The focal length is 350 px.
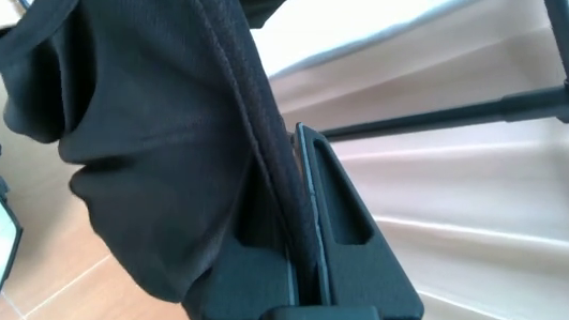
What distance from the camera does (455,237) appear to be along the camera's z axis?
70.0 centimetres

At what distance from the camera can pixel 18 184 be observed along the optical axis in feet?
3.15

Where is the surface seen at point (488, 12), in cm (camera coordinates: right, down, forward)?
(24.9, -18.2, 43.1)

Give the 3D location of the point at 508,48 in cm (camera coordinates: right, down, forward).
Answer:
(27.8, -13.9, 44.0)

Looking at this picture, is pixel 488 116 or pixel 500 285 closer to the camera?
pixel 488 116

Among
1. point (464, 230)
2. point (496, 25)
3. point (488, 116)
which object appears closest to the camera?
point (488, 116)

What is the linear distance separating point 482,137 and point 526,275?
27.8 centimetres

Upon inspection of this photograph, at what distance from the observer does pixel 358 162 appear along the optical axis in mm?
789

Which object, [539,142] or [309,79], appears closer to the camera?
[539,142]

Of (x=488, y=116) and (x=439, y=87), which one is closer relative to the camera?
(x=488, y=116)

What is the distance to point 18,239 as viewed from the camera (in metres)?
0.77

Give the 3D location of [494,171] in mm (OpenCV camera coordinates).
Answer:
(331, 18, 562)

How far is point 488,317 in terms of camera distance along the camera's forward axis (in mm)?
718

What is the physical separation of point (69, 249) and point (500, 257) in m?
1.14

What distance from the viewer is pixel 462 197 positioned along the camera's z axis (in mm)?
647

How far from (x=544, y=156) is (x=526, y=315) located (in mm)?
336

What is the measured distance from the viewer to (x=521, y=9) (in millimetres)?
406

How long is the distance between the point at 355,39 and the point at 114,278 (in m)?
1.05

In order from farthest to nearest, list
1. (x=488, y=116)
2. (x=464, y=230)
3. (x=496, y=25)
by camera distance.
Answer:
(x=464, y=230) > (x=496, y=25) > (x=488, y=116)

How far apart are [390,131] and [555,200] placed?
32.4cm

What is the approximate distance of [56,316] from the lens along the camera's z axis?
101.6cm

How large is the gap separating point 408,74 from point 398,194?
11.55 inches

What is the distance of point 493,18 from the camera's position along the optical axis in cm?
43.2
